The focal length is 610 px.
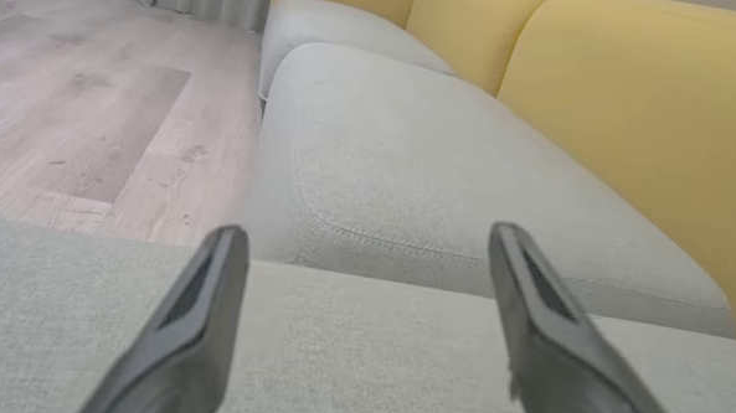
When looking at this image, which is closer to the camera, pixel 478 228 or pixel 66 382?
pixel 66 382

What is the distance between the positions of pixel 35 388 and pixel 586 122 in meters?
1.149

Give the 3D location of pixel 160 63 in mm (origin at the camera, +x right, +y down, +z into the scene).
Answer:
(-764, -527, 2211)

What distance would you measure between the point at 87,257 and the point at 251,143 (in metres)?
1.375

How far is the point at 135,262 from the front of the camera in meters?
0.368

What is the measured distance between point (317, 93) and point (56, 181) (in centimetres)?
58.6

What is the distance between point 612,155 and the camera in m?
1.103

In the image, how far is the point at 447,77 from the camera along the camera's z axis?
1.482 meters

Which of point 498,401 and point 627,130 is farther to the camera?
point 627,130

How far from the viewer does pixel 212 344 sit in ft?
0.274

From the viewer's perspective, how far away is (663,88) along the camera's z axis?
102.0 centimetres

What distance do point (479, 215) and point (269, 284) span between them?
33.5 cm

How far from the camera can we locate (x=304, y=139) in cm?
78.9

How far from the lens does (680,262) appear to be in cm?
73.8

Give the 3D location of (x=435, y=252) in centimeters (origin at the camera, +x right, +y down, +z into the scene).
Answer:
(6.6, 4.5, 60.2)

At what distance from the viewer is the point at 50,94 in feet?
5.266

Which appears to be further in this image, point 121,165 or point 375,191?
point 121,165

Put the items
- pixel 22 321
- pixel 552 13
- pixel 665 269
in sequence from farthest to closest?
pixel 552 13 > pixel 665 269 > pixel 22 321

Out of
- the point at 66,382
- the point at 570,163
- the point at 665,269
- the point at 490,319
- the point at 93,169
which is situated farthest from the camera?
the point at 93,169

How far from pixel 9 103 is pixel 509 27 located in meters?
1.317

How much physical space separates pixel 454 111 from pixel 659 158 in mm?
348

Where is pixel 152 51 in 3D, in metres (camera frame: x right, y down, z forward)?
(-0.848, -0.611, 2.354)

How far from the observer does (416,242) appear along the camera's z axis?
1.972ft
